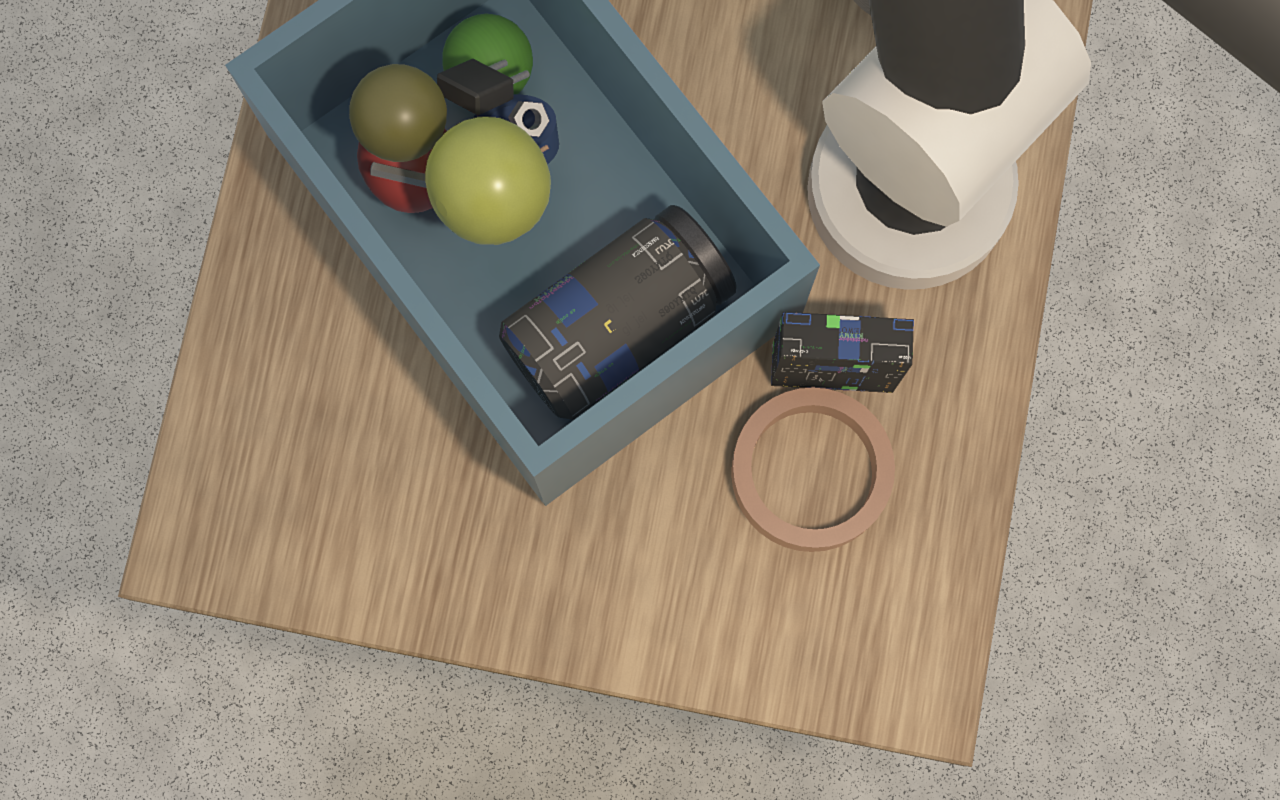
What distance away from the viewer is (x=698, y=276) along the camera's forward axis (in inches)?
41.82

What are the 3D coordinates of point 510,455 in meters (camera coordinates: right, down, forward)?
(-0.077, 0.033, 1.074)

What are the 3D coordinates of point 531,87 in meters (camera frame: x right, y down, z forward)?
(-0.070, -0.201, 1.157)

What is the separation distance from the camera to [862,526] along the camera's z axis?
1081 mm

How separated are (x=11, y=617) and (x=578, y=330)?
3.657ft

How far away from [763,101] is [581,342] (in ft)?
0.729

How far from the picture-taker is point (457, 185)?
1007 millimetres

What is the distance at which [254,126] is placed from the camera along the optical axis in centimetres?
115.5

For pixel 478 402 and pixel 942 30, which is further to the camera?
pixel 478 402

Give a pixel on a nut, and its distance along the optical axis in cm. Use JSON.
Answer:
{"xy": [537, 112], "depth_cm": 106.7}

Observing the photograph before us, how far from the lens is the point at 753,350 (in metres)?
1.121

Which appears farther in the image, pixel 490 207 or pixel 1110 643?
pixel 1110 643

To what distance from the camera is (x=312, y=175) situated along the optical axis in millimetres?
1023

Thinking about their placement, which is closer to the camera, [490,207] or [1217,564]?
[490,207]

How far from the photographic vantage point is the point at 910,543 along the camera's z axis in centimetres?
110.3

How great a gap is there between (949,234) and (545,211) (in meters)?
0.253

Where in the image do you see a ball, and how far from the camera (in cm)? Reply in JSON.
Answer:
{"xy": [398, 113], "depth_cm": 102.9}

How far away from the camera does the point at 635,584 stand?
1.098 m

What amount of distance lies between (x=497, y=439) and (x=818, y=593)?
0.710 feet
